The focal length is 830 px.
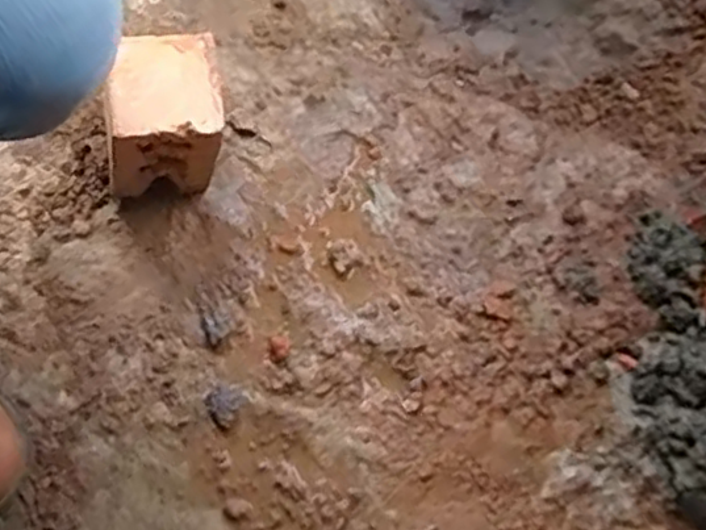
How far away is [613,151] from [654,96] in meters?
0.079

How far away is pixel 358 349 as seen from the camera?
0.555 meters

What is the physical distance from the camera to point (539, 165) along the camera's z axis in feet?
2.003

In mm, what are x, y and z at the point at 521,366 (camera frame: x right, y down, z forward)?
(104, 63, 564)

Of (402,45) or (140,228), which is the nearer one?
(140,228)

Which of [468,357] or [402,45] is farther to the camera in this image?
[402,45]

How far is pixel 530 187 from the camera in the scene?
1.971 ft

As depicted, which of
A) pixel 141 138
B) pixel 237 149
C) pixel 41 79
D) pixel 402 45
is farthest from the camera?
pixel 402 45

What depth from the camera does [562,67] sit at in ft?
2.231

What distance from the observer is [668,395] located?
548 millimetres

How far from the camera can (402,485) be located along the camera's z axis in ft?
1.741

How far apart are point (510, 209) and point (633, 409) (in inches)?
5.71

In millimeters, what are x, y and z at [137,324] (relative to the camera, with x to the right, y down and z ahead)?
(-143, 39, 545)

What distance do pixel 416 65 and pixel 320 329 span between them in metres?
0.241

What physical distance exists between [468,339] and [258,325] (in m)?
0.137

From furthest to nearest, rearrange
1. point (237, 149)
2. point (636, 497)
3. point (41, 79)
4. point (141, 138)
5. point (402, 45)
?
point (402, 45) → point (237, 149) → point (636, 497) → point (141, 138) → point (41, 79)

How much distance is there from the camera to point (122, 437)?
20.51 inches

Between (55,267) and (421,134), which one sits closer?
(55,267)

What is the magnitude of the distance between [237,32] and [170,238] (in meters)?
0.204

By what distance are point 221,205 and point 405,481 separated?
215 mm

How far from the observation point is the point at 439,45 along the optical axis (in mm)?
674

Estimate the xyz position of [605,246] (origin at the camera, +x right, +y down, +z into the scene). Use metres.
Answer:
(0.166, -0.014, 0.591)
